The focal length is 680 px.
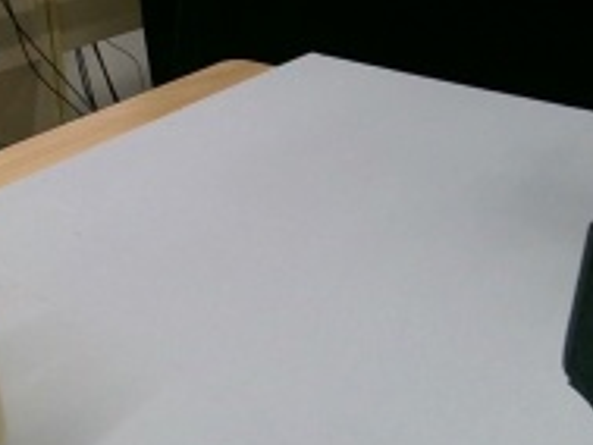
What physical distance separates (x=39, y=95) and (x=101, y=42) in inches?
11.44

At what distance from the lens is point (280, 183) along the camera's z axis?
0.472m

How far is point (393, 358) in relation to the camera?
0.325m

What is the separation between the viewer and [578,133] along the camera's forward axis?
55.7 cm

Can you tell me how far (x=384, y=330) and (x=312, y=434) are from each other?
7.7cm

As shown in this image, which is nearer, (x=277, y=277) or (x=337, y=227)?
(x=277, y=277)

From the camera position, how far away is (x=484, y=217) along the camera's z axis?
1.443 ft

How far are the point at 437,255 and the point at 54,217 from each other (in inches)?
9.15

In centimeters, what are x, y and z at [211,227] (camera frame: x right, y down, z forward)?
(-5.3, 0.3, 41.7)

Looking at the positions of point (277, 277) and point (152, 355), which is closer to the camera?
point (152, 355)

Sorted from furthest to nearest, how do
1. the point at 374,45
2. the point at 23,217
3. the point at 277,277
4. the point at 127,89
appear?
the point at 127,89
the point at 374,45
the point at 23,217
the point at 277,277

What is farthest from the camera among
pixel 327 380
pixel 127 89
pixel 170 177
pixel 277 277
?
pixel 127 89

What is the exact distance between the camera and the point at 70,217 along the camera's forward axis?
1.373 ft

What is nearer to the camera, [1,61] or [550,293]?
[550,293]

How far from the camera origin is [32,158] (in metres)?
0.537

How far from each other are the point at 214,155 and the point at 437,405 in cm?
27.0

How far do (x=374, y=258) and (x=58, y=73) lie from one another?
5.129ft

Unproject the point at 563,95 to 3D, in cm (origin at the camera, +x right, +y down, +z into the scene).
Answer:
(44.1, -21.6, 124.4)

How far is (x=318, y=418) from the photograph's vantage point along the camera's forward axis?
290mm

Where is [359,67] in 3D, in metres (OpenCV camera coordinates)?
(0.059, -0.154, 0.694)

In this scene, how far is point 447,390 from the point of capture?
31.1 cm

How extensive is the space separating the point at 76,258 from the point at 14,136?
1.719 metres

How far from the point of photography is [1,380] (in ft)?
0.963
